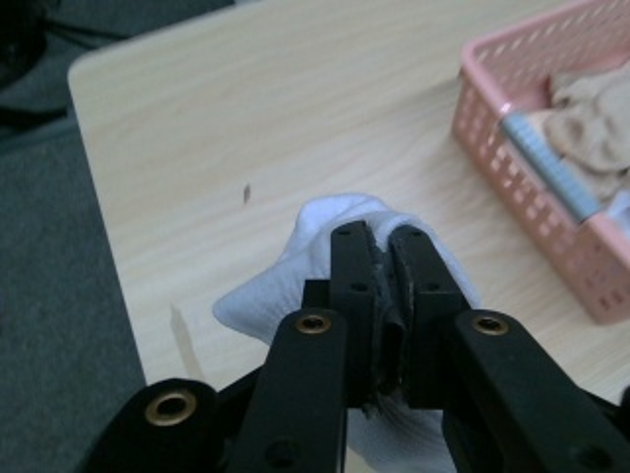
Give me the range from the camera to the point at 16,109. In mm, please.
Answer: Roughly 1187 mm from the viewpoint.
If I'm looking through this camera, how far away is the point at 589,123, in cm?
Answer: That's 32.2 cm.
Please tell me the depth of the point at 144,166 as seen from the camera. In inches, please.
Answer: Depth: 14.5 in.
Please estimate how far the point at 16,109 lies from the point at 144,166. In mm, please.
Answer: Close to 1087 mm.
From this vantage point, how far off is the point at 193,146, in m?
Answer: It's roughly 0.373 m from the lens.
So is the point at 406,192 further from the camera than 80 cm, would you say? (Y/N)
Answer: N
